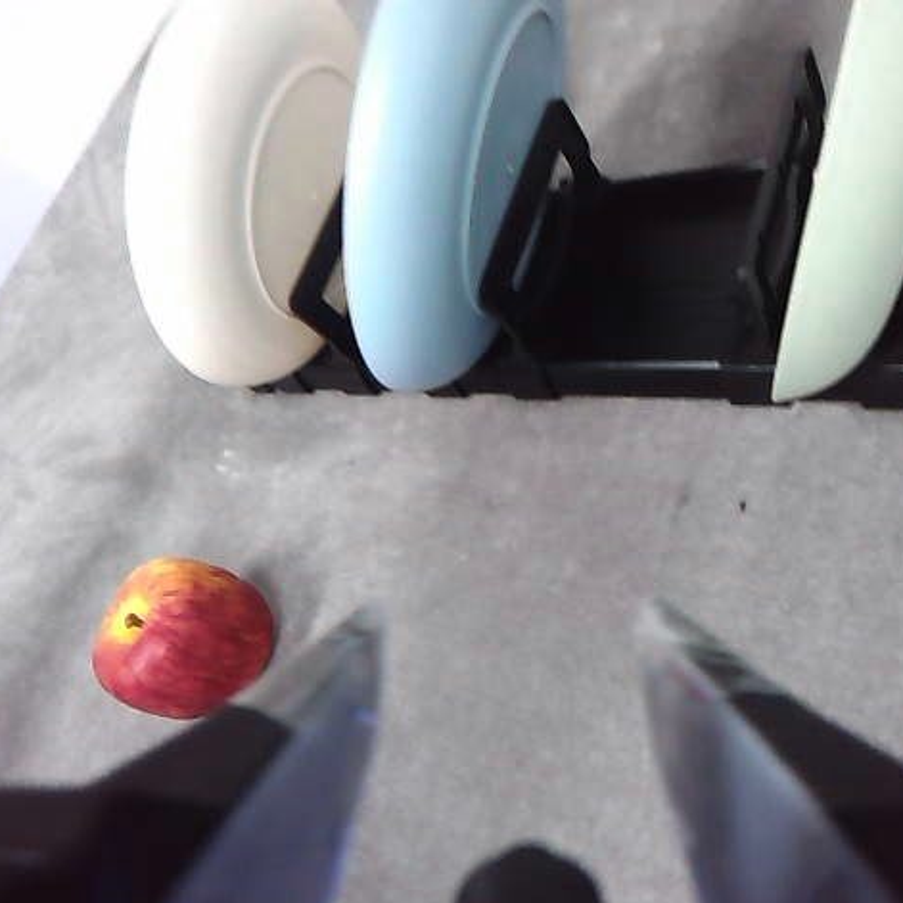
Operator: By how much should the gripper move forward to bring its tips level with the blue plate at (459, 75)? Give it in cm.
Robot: Ignoring sideways offset, the blue plate at (459, 75) is ahead of the fingertips along the approach axis by 18.4 cm.
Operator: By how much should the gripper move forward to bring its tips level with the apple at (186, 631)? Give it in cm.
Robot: Ignoring sideways offset, the apple at (186, 631) is ahead of the fingertips along the approach axis by 21.3 cm.
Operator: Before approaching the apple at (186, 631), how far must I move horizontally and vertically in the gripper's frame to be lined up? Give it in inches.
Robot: Aligning the claw with the apple at (186, 631) in the gripper's own frame takes 5.7 in left and 5.4 in down.
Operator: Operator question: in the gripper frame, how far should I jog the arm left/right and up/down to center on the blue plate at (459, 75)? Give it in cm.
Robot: In gripper coordinates, pointing the fingers straight at the blue plate at (459, 75) calls for a shift of 1.7 cm left and 8.6 cm up.
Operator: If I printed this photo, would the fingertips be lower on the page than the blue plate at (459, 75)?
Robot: Yes.
